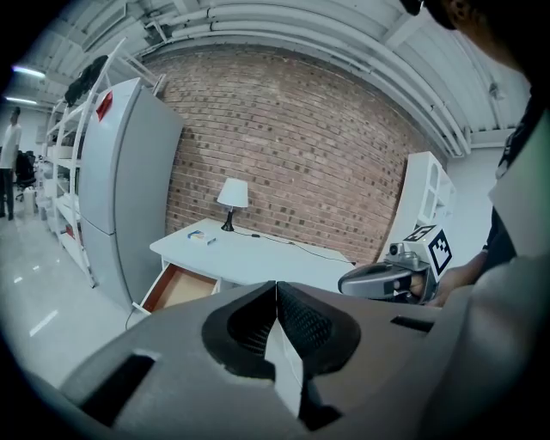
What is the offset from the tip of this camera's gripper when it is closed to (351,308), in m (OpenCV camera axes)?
(0.031, -0.007, -0.059)

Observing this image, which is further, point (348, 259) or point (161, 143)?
point (348, 259)

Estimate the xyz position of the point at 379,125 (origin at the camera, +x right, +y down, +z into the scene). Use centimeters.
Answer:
(104.5, -89.3, 89.8)

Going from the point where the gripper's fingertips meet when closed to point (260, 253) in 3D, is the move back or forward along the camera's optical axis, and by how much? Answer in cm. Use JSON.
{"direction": "forward", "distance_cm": 61.8}

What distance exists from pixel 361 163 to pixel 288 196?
736 mm

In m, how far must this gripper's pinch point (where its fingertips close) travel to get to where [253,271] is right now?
0.49

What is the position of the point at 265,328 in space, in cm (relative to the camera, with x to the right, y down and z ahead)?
(-0.6, 8.3, 7.8)

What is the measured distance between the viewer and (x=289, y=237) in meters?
1.10

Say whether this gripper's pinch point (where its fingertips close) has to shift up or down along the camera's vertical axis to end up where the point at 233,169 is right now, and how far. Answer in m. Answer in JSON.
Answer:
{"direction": "up", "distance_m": 0.424}

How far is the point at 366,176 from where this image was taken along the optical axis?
1.00m

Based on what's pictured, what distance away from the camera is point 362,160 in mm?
973

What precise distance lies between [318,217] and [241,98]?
120.7 centimetres

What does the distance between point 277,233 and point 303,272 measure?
484 mm

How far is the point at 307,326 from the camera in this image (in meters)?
0.06

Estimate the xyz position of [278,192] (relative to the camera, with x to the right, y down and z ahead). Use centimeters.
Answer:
(4.9, -19.0, 101.5)

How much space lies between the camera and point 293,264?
0.71 meters

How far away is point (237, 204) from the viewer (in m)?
0.82

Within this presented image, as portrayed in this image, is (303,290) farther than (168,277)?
No

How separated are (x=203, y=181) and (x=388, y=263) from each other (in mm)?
1168

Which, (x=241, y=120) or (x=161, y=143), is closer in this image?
(x=161, y=143)

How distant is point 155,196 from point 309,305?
1.16 m

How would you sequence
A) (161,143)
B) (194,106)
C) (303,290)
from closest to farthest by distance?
(303,290) < (161,143) < (194,106)

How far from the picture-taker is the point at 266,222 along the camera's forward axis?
1.06 meters

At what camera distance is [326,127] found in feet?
2.99

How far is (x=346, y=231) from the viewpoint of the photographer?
110.7 centimetres

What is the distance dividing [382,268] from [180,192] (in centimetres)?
131.1

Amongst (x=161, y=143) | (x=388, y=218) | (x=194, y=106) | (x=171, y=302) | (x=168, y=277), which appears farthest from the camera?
(x=388, y=218)
